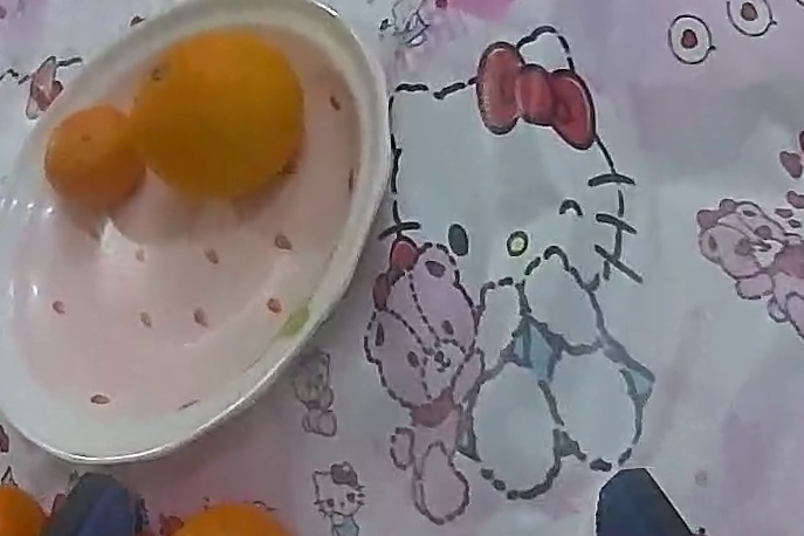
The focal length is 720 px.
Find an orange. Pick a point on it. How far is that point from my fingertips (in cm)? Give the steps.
Where the fingertips would meet: pixel (370, 492), depth ≈ 12.9 cm
Orange: pixel (220, 107), depth ≈ 23.1 cm
Forward = object depth − fingertip depth = 23.1 − 12.9 = 10.2 cm
Right of the fingertips ≈ -4.9 cm
Down from the fingertips ≈ -9.8 cm
Total distance = √(forward² + right² + down²) = √(10.2² + (-4.9)² + (-9.8)²) = 15.0 cm
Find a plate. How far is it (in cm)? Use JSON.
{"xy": [130, 329], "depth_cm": 27.3}
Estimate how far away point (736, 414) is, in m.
0.159
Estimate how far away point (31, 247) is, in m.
0.300
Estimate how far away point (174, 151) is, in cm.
23.8
